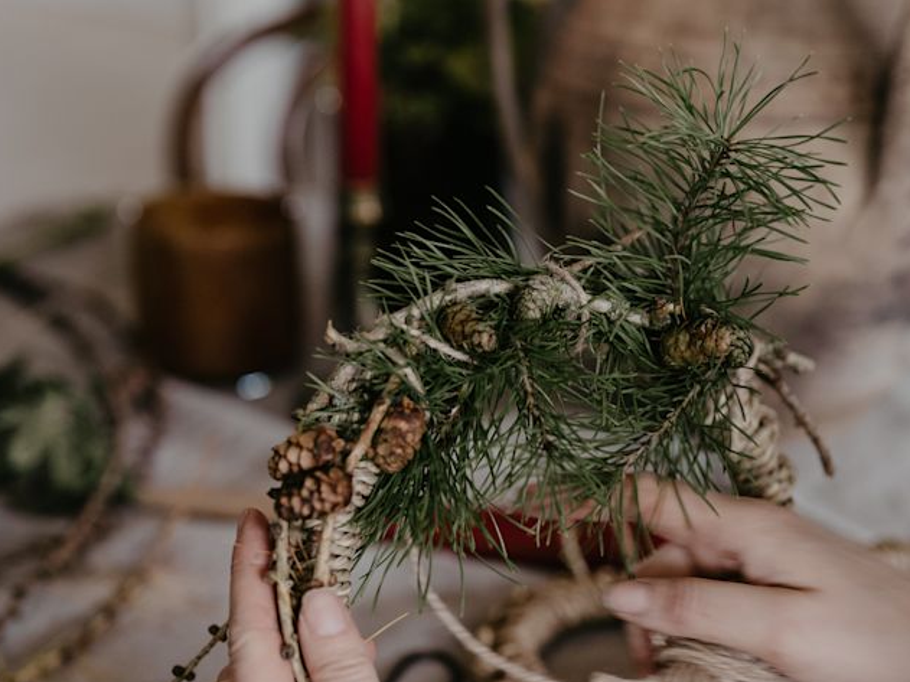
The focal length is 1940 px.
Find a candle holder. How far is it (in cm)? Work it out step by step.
Pixel: (224, 238)
Edges: (202, 379), (258, 28)
Size in pixels = sqrt((258 - 202)**2 + (379 - 28)**2) = 355 px
True size ~ 19.0 cm
Depth = focal length * true size / size in pixels = 1940 * 19.0 / 355 = 103.8 cm
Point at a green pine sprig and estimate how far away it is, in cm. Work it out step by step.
Pixel: (615, 351)
Edges: (362, 534), (806, 71)
Size in pixels = sqrt((806 - 362)**2 + (534 - 71)**2) = 641 px
True size ~ 21.4 cm
Depth = focal length * true size / size in pixels = 1940 * 21.4 / 641 = 64.8 cm
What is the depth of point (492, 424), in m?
0.636
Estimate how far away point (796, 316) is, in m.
0.851
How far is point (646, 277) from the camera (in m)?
0.654
